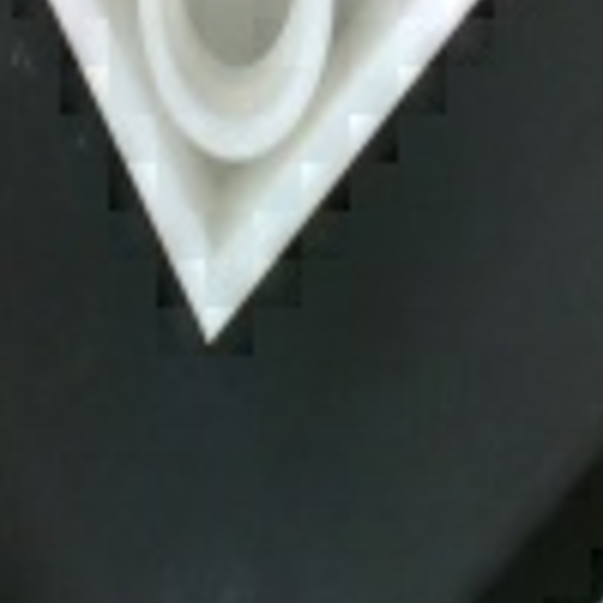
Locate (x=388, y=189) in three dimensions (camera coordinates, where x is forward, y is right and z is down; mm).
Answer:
(198, 18, -13)

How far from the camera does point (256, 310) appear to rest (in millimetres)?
201

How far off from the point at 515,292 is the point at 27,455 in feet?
0.349

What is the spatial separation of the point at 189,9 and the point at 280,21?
18 mm

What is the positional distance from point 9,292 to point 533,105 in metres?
0.111

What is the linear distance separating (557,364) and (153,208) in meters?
0.089

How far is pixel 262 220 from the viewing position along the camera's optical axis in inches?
7.44

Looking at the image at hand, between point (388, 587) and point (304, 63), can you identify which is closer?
point (304, 63)

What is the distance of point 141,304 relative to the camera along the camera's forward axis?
199 mm

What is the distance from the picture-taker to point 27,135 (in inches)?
7.50

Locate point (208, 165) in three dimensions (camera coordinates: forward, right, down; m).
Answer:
(0.191, -0.019, -0.015)

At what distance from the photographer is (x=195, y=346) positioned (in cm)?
20.1

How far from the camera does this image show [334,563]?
213 mm

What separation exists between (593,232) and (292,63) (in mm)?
68

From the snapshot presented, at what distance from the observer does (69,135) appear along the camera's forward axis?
0.191 meters

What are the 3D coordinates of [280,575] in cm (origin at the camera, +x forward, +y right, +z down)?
(21.3, -0.5, 3.4)

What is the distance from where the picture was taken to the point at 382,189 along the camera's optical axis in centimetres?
19.8

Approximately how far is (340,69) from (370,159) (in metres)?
0.014

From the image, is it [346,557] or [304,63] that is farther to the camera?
[346,557]

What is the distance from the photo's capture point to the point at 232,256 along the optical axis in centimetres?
19.0
